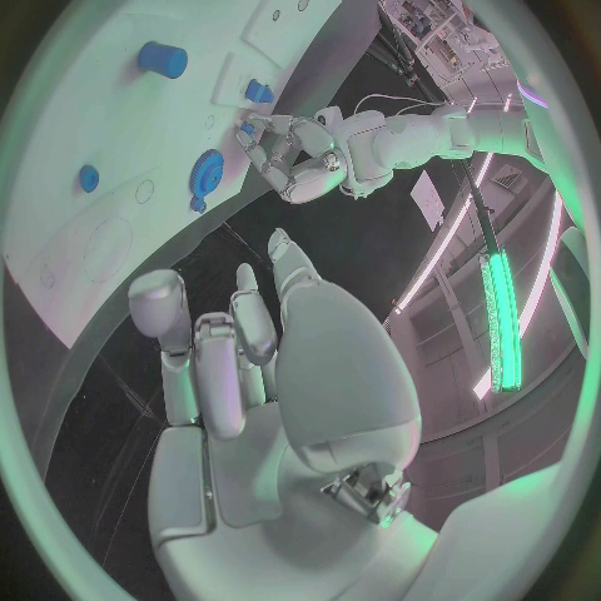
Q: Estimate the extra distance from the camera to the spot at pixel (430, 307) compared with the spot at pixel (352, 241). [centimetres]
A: 146 cm
